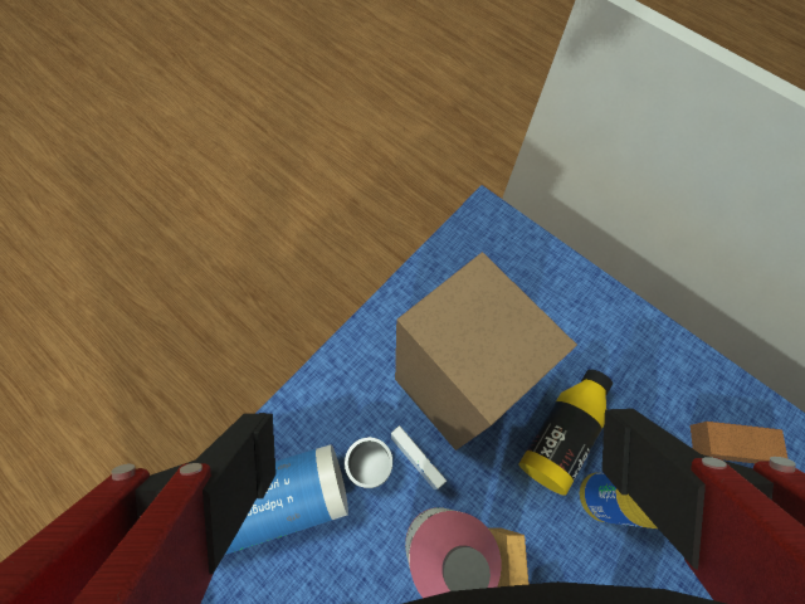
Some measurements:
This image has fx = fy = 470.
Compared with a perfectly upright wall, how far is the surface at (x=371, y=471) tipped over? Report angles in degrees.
90 degrees
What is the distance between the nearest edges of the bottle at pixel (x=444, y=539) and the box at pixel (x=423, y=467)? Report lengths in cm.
1.8 centimetres
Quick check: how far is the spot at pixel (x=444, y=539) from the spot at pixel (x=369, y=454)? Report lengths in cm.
18.5 centimetres
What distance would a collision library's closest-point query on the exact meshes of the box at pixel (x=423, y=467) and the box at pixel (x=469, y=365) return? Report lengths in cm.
3.4 centimetres
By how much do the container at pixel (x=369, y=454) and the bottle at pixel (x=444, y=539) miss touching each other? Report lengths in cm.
4.7 centimetres
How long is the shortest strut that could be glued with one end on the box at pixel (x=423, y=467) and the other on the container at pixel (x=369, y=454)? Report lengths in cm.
1.1 centimetres
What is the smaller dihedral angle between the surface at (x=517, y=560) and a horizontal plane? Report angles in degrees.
0 degrees
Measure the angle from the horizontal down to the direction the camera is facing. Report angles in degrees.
68 degrees
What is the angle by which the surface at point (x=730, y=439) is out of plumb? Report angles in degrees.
90 degrees
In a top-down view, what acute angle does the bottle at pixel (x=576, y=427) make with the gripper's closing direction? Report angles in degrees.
54 degrees
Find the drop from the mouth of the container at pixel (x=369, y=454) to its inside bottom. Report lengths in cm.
3.5 centimetres
